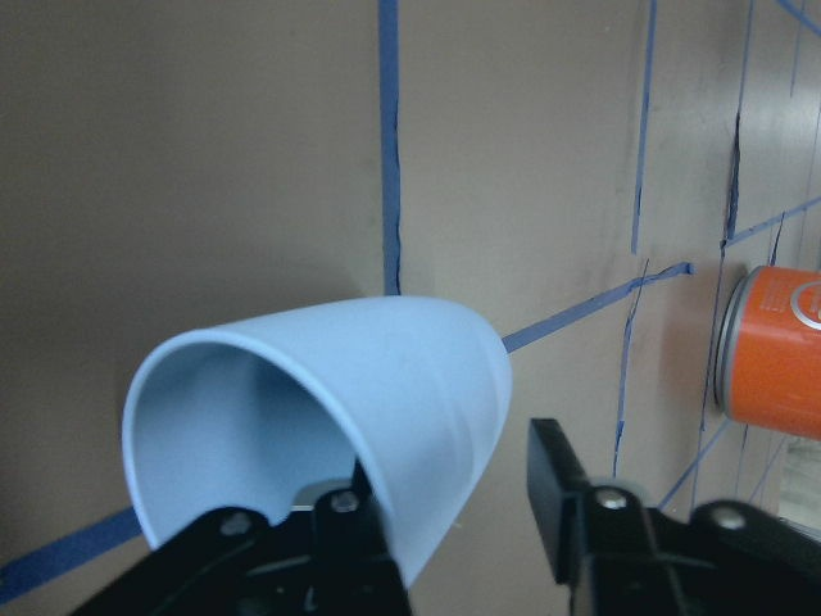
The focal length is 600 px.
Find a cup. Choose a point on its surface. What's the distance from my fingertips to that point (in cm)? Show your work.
Where the fingertips would meet: pixel (463, 451), depth ≈ 15.9 cm
Cup: pixel (252, 411), depth ≈ 18.3 cm
Ahead = object depth - fingertip depth = 18.3 - 15.9 = 2.4 cm
Right of the fingertips ≈ -6.3 cm
Down from the fingertips ≈ -0.7 cm
Distance = sqrt(ahead^2 + right^2 + down^2) = sqrt(2.4^2 + (-6.3)^2 + (-0.7)^2) = 6.8 cm
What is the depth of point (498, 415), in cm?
18.8
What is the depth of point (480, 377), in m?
0.177
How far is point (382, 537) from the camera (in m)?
0.102
